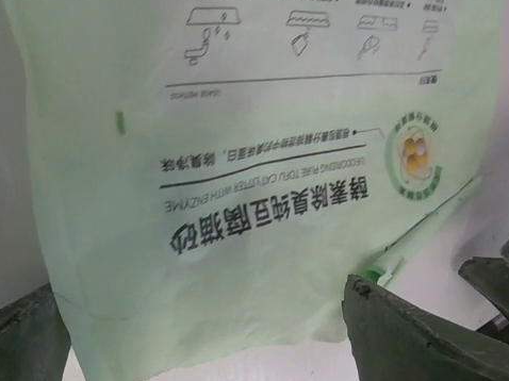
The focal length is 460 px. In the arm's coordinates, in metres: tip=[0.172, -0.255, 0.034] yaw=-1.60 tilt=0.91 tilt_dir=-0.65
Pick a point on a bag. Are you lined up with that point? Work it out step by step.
Bag: pixel (261, 108)
Going straight down, the gripper lands at: (172, 273)
Error right in the picture ≈ 0.042 m
Error up in the picture ≈ 0.060 m
Picture right, in the arm's axes = (cos(yaw), sin(yaw)) = (cos(-1.60), sin(-1.60)) = (-0.029, -1.000)
Picture up, in the arm's axes = (-sin(yaw), cos(yaw)) = (1.000, -0.029)
Move = error right × picture right + error up × picture up = 0.042 × (-0.029, -1.000) + 0.060 × (1.000, -0.029) = (0.059, -0.044) m
New position = tip + move = (0.172, -0.255) + (0.059, -0.044) = (0.231, -0.299) m
Length of the move = √(0.059² + (-0.044)²) = 0.074 m
Lined up (within 0.02 m)? 0.074 ≥ 0.02, so no
